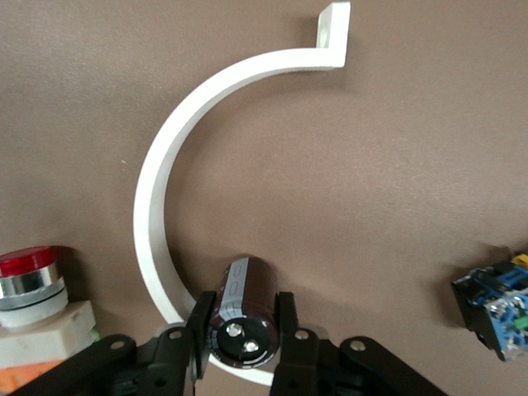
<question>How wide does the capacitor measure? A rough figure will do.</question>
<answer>25 mm.</answer>
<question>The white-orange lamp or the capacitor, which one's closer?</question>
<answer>The capacitor.</answer>
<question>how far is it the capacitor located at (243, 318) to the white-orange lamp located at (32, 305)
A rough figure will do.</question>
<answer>99 mm.</answer>
